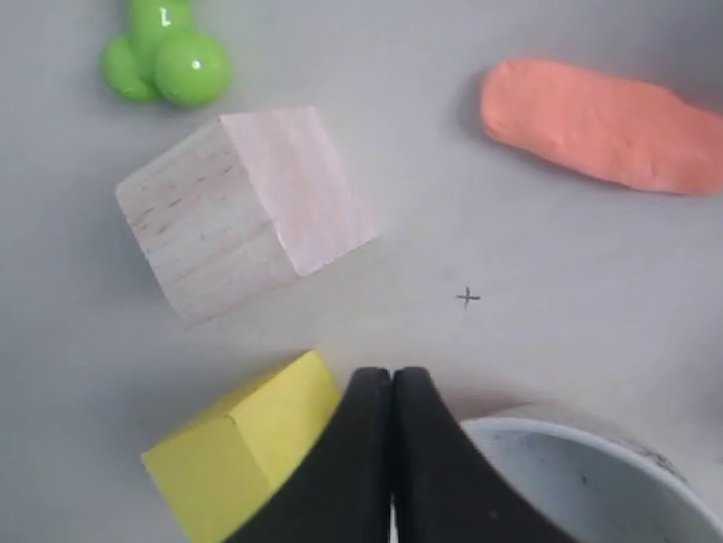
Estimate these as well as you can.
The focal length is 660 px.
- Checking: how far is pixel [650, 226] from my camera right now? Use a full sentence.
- Looking through the camera, pixel [650, 226] is about 8.5 inches away.
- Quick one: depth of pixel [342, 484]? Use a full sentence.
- Relative to the camera, pixel [342, 484] sits at a depth of 3.2 inches.
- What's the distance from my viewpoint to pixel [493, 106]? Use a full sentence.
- The distance between the lens and pixel [493, 106] is 8.6 inches.
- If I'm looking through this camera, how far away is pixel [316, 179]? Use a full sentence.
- From the lens, pixel [316, 179] is about 9.7 inches away.
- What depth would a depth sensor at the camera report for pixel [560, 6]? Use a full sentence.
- The distance between the lens and pixel [560, 6] is 8.3 inches.
